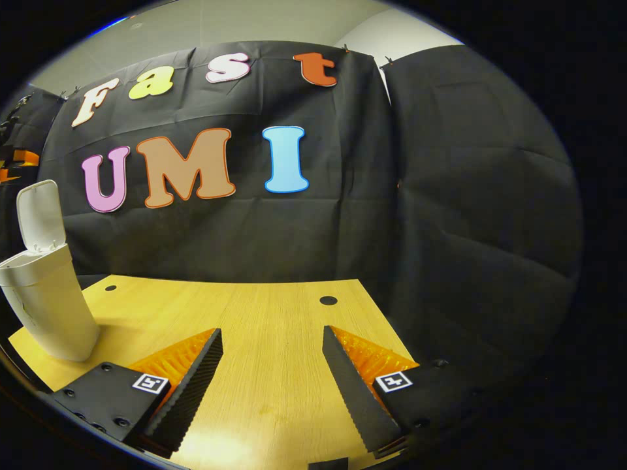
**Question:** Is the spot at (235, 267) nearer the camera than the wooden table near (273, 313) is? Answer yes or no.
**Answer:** No

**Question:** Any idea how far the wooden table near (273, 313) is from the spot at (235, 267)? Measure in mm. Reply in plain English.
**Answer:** The distance separating the wooden table near (273, 313) and the spot at (235, 267) is roughly 300 mm.

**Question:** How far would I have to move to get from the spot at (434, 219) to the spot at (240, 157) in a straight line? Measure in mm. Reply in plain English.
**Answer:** Measured in 3D, the distance from the spot at (434, 219) to the spot at (240, 157) is 721 mm.

